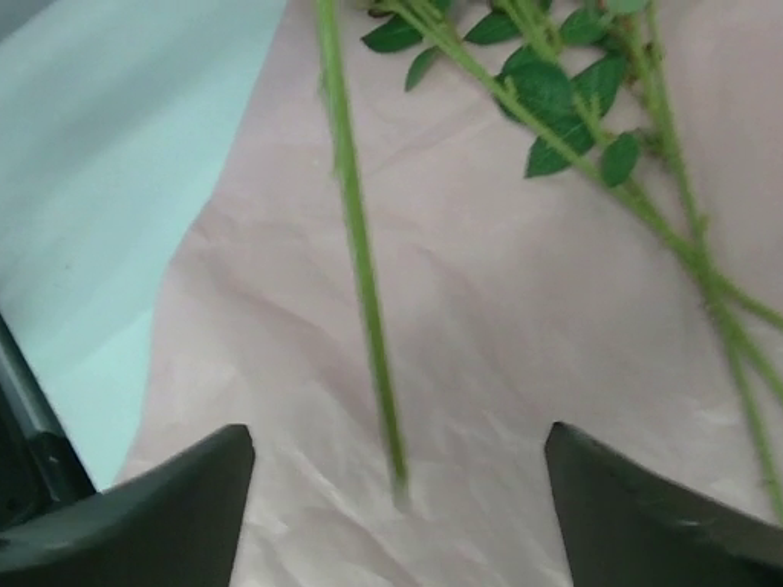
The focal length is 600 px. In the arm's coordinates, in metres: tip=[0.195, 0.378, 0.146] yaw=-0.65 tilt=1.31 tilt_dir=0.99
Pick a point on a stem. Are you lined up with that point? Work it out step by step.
Stem: pixel (332, 64)
Where the gripper would land if lowered vertically: (468, 521)
Error right in the picture ≈ -0.068 m
Error up in the picture ≈ 0.273 m
Picture right, in the arm's axes = (cos(yaw), sin(yaw)) = (cos(-0.65), sin(-0.65)) = (0.796, -0.605)
Picture up, in the arm's axes = (-sin(yaw), cos(yaw)) = (0.605, 0.796)
Move = error right · picture right + error up · picture up = -0.068 · (0.796, -0.605) + 0.273 · (0.605, 0.796) = (0.111, 0.258) m
New position = tip + move = (0.195, 0.378) + (0.111, 0.258) = (0.306, 0.636) m
Distance to move = √(0.111² + 0.258²) = 0.281 m
Lined up (within 0.02 m)? 0.281 ≥ 0.02, so no
